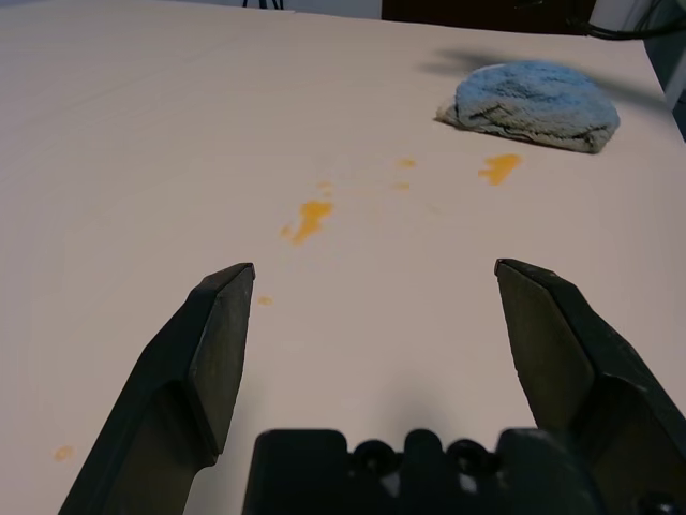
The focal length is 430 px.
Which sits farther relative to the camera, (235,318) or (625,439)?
(235,318)

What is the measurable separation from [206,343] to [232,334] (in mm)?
16

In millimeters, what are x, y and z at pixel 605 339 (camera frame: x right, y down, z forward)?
(50, 15, 80)

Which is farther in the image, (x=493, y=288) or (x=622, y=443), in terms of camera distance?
(x=493, y=288)

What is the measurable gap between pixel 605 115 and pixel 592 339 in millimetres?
338

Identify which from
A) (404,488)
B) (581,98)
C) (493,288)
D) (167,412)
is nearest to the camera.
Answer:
(404,488)

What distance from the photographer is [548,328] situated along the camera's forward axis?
92mm

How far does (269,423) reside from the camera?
6.68 inches

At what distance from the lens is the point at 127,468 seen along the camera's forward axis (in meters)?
0.063

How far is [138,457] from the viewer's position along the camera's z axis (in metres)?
0.067

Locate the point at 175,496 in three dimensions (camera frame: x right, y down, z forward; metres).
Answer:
(-0.031, 0.044, 0.078)

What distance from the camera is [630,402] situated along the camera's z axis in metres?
0.071

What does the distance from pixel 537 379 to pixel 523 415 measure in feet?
0.309

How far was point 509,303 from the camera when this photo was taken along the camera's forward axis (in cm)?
11.3

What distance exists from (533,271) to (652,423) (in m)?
0.044

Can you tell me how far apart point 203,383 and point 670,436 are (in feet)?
0.260

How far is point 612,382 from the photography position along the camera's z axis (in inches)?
2.88

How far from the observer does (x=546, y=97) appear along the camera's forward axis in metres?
0.355

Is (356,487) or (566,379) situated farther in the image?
(566,379)

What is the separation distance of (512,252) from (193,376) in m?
0.227

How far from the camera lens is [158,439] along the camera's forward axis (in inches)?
2.87

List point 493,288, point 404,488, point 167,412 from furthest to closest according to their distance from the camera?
point 493,288 → point 167,412 → point 404,488

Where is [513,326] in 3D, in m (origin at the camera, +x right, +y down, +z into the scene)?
(0.044, 0.017, 0.110)
